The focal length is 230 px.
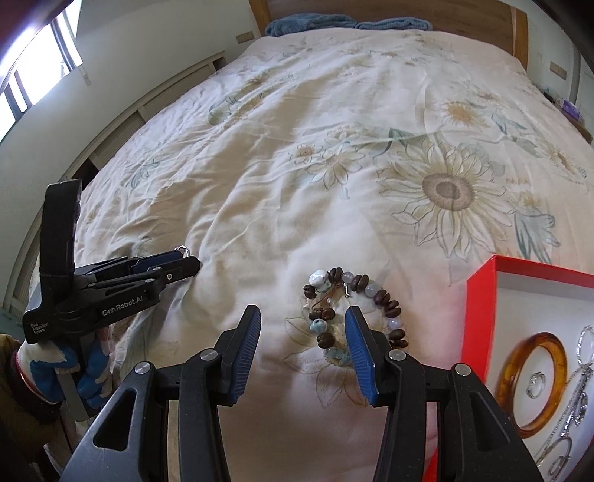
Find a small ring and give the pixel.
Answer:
(536, 383)

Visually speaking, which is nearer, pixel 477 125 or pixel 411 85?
pixel 477 125

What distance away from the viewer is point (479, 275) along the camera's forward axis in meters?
0.104

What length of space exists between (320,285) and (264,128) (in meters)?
0.227

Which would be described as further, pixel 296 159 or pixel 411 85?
pixel 411 85

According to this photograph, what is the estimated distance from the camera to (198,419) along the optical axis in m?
0.044

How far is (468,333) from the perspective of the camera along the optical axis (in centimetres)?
10.1

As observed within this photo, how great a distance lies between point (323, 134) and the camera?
24.9cm

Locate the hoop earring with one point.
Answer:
(184, 251)

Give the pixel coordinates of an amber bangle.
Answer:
(520, 356)

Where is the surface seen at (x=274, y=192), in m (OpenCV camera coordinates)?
(-0.028, -0.059, 0.219)

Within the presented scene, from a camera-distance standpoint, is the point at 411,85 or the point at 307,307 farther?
the point at 411,85

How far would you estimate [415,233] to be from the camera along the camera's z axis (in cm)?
15.5

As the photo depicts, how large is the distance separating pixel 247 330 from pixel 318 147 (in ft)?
0.701

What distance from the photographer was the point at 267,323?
0.156 meters

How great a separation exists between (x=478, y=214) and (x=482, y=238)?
24mm

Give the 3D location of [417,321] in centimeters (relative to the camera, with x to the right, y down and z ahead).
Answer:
(7.3, 4.4, 12.8)

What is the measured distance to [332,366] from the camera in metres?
0.128

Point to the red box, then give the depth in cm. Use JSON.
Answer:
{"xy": [479, 307], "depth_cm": 9.5}

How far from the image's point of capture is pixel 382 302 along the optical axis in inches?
5.24

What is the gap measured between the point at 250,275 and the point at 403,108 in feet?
0.996
